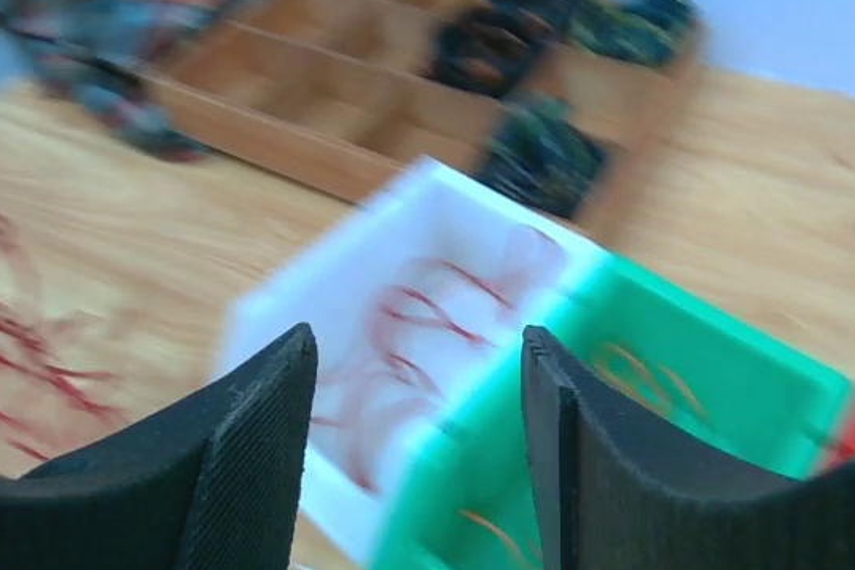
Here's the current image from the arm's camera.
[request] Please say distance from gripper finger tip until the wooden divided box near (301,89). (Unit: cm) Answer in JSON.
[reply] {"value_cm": 42.1}
